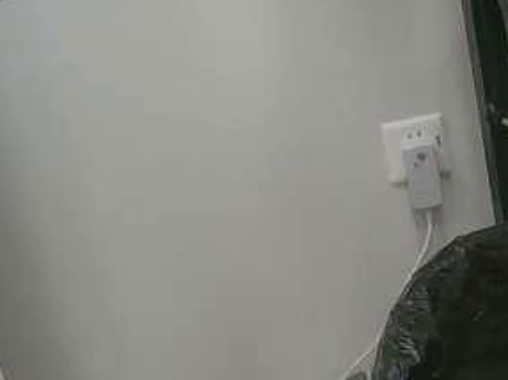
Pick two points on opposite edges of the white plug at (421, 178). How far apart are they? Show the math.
Real span ~ 9.1 cm
Opposite edges: (419, 141), (424, 209)
Apparent span = sqrt((424 - 419)**2 + (209 - 141)**2) = 68 px
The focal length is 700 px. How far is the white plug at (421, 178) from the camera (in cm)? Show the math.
Depth = focal length * real span / apparent span = 700 * 9.1 / 68 = 93.7 cm
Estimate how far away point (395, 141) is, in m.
0.956
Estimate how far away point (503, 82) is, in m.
0.812
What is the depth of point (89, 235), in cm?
96.3
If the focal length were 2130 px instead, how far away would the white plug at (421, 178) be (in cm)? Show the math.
Depth = focal length * real span / apparent span = 2130 * 9.1 / 68 = 285.0 cm
